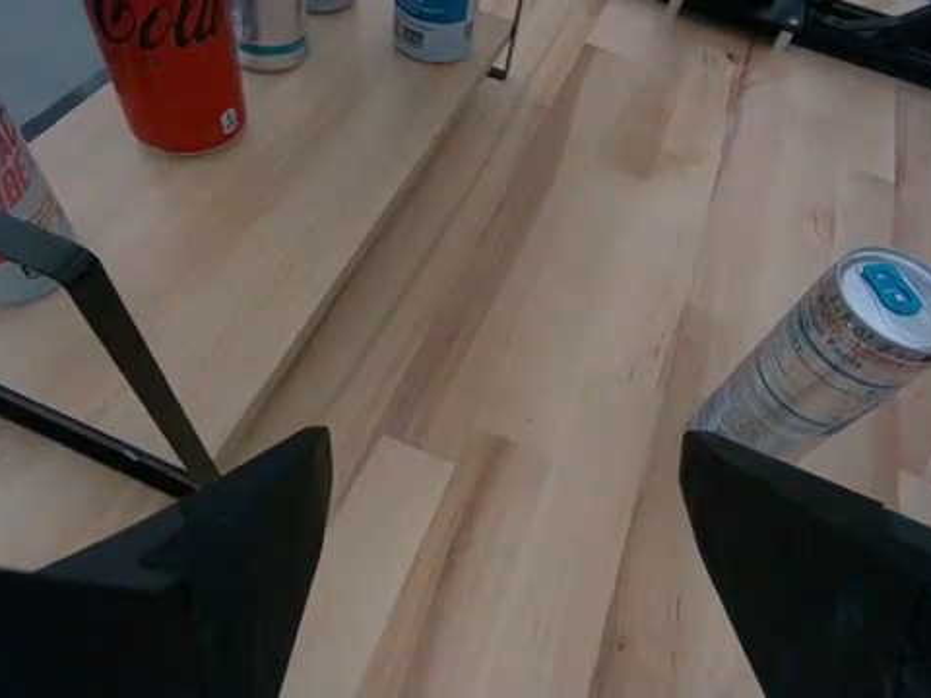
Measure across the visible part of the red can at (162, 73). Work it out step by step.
Actual span ≈ 6.1 cm
Edges: (113, 82), (235, 60)
Apparent span = √((235 - 113)² + (82 - 60)²) = 124 px
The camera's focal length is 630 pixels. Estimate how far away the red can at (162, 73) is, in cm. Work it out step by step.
Distance = focal length × actual span / apparent span = 630 × 6.1 / 124 = 31.0 cm
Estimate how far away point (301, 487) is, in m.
0.09
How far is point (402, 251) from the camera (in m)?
0.40
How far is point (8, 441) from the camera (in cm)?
30.1
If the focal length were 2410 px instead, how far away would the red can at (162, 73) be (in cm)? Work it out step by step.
Distance = focal length × actual span / apparent span = 2410 × 6.1 / 124 = 118.6 cm
